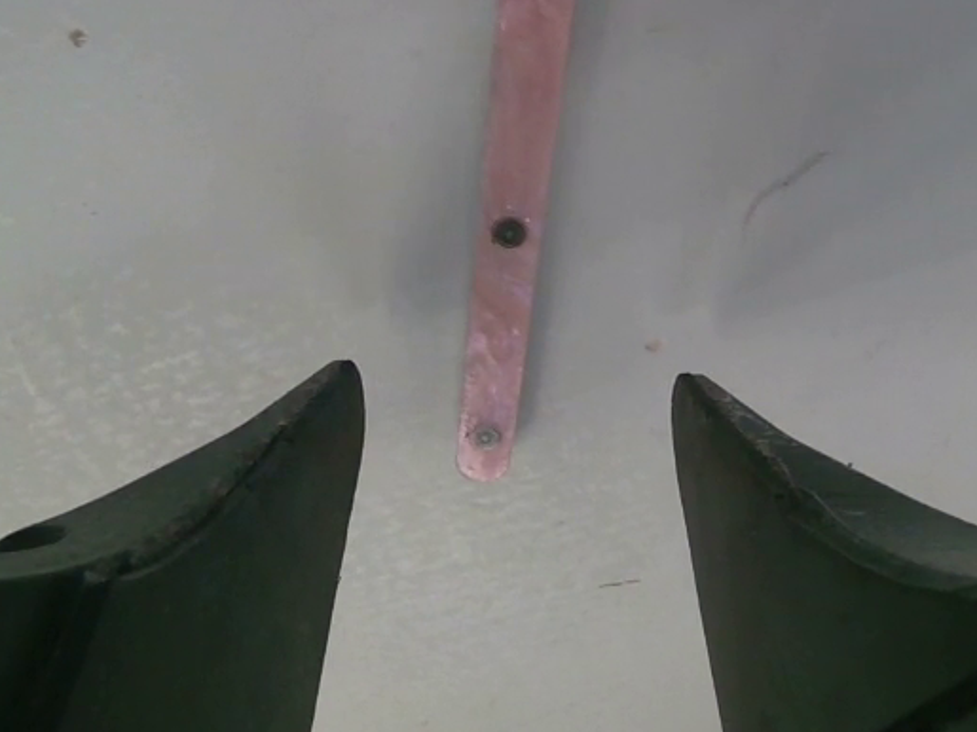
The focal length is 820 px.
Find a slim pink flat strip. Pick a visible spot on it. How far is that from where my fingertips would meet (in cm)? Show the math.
Where the fingertips would meet: pixel (509, 396), depth ≈ 14.9 cm
Slim pink flat strip: pixel (522, 164), depth ≈ 14.0 cm
Forward = object depth - fingertip depth = 14.0 - 14.9 = -0.9 cm
Right of the fingertips ≈ 0.2 cm
Down from the fingertips ≈ -4.1 cm
Total distance = sqrt(forward^2 + right^2 + down^2) = sqrt((-0.9)^2 + 0.2^2 + (-4.1)^2) = 4.2 cm
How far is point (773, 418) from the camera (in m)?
0.171
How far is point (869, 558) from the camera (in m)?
0.070
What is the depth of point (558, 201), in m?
0.147
